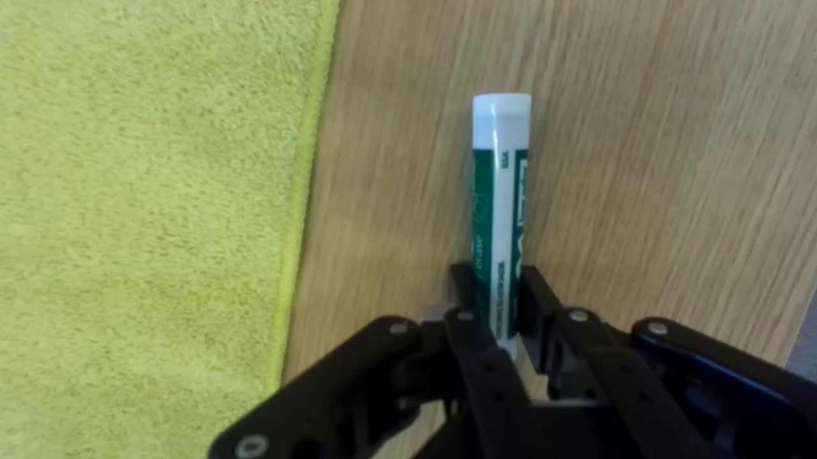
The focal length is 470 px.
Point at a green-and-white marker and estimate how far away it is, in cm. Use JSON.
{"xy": [500, 138], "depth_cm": 14.2}
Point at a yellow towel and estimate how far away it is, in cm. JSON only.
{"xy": [163, 90], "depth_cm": 15.3}
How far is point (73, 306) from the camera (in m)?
0.165
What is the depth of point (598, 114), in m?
0.163
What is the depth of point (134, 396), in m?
0.174
